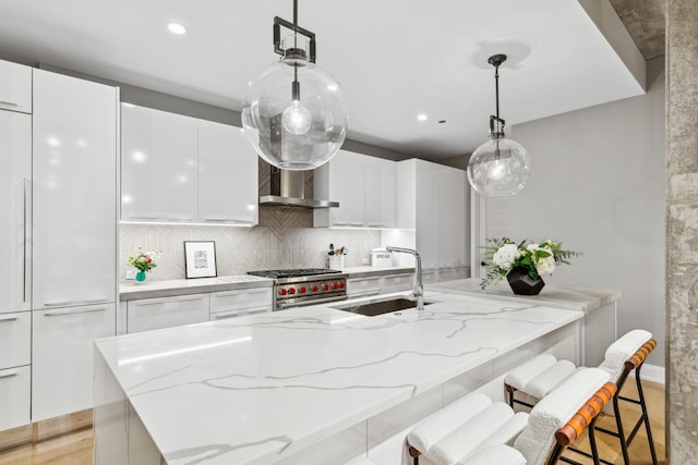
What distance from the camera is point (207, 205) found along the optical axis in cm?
322

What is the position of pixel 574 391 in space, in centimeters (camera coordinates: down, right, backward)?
(48, 68, -115)

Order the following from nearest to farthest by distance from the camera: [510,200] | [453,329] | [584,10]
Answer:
1. [453,329]
2. [584,10]
3. [510,200]

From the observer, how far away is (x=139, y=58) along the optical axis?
2.58 meters

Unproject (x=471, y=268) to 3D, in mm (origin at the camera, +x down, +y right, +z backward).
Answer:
(523, 1783, -5516)

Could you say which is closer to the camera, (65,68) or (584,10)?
(584,10)

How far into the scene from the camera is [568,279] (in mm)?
3891

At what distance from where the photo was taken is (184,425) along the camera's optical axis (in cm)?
78

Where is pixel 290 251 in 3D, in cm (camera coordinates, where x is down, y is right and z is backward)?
(20, -64, -414)

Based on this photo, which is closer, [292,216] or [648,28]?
[648,28]

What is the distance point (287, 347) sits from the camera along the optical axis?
1302 millimetres

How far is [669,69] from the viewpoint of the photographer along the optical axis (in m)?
0.78

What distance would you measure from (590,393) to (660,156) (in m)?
3.13

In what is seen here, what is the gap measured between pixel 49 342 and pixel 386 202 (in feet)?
11.6

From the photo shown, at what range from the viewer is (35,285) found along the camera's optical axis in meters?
2.27

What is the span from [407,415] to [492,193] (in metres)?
1.67

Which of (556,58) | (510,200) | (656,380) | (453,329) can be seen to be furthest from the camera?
(510,200)

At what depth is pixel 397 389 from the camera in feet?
3.15

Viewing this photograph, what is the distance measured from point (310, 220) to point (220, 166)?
1304 mm

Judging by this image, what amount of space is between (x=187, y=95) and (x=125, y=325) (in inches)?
76.3

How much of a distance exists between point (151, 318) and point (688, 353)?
2854 millimetres

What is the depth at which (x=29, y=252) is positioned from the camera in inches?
88.4

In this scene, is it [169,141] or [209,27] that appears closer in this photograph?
[209,27]
